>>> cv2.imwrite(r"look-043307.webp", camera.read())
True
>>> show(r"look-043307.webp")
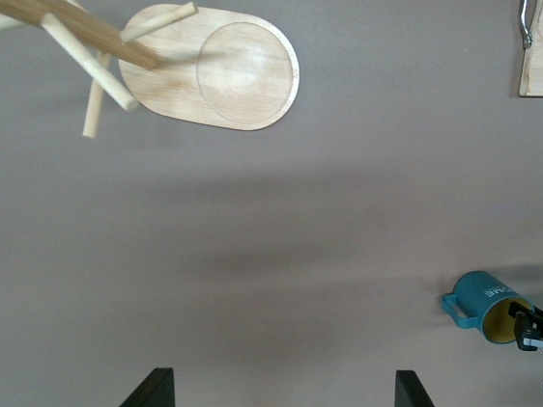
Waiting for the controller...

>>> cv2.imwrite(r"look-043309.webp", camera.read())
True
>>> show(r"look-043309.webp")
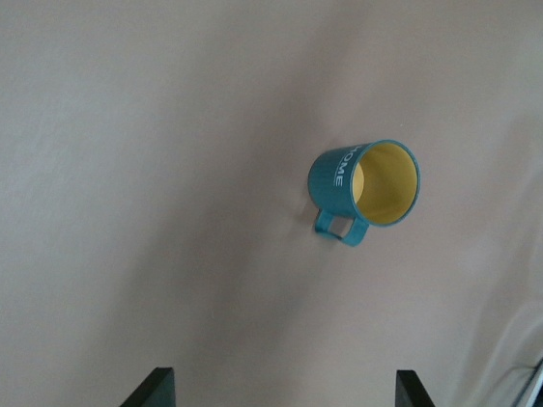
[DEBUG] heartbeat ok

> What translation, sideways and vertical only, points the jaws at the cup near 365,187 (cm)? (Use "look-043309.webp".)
Translate 7.3 cm to the right and 9.5 cm up.
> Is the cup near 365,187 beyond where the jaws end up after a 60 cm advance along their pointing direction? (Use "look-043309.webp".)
No.
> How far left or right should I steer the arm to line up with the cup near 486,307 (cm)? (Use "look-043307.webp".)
Estimate: 25.8 cm to the right.
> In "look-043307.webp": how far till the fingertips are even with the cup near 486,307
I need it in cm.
Around 35.7 cm to go.
